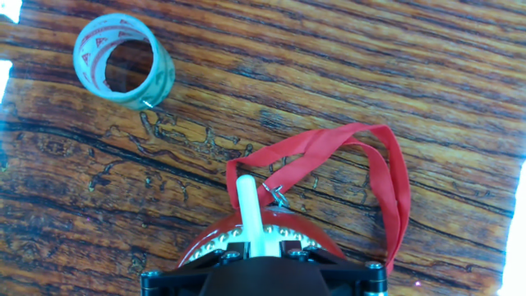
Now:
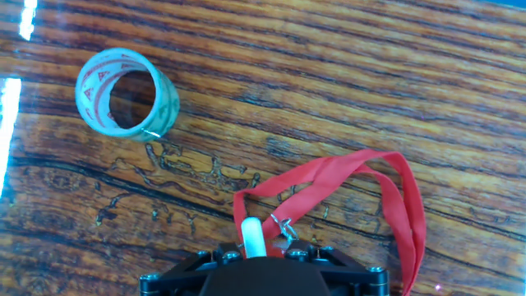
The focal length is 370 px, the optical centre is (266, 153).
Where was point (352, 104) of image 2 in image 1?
[344, 80]
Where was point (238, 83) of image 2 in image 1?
[233, 56]
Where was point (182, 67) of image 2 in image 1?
[179, 38]
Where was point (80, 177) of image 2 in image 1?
[74, 143]
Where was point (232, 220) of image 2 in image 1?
[224, 189]
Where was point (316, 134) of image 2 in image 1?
[308, 108]
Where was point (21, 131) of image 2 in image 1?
[15, 96]
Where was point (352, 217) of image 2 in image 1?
[341, 188]
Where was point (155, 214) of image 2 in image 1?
[148, 181]
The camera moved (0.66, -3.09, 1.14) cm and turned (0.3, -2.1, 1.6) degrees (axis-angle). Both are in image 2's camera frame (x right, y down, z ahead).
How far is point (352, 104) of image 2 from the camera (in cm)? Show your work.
Same point in image 1: (344, 80)
Lens distortion: small
With the camera's turn undone = (344, 80) rotated by (-0.3, 2.1, -1.6) degrees = (356, 79)
Shift in y = 79 - 104 = -25 px
Pixels from centre = 79 - 153 = -74 px
Depth = (focal length · move down - pixels from centre · move ahead) / shift = (370 · (-3.09) - (-74) · 1.14) / (-25) = (-1143.3 - (-84.36)) / (-25) = -1058.94 / (-25) = 42.4 cm
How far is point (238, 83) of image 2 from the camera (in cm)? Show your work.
Same point in image 1: (233, 56)
Lens distortion: small
With the camera's turn undone = (233, 56) rotated by (-0.3, 2.1, -1.6) degrees = (244, 59)
Shift in y = 59 - 83 = -24 px
Pixels from centre = 59 - 153 = -94 px
Depth = (focal length · move down - pixels from centre · move ahead) / shift = (370 · (-3.09) - (-94) · 1.14) / (-24) = (-1143.3 - (-107.16)) / (-24) = -1036.14 / (-24) = 43.2 cm
